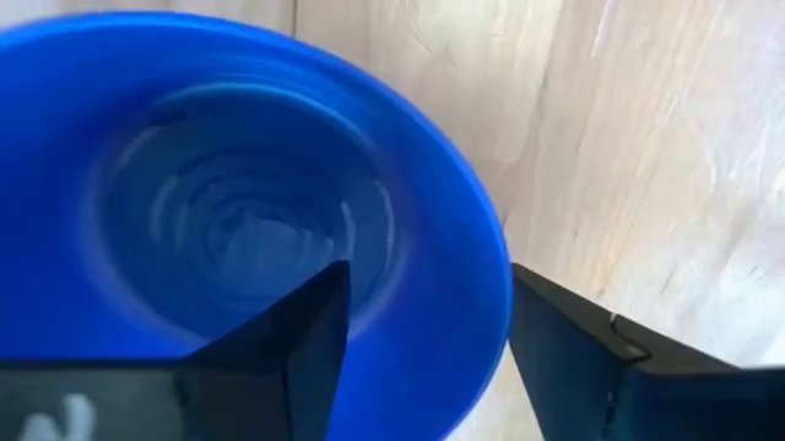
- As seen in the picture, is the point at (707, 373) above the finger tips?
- No
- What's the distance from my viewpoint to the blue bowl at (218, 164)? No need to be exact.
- ~12 cm
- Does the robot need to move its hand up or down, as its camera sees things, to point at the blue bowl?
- Up
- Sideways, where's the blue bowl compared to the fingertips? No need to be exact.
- 6 cm left
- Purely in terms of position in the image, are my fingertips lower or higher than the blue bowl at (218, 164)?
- Lower
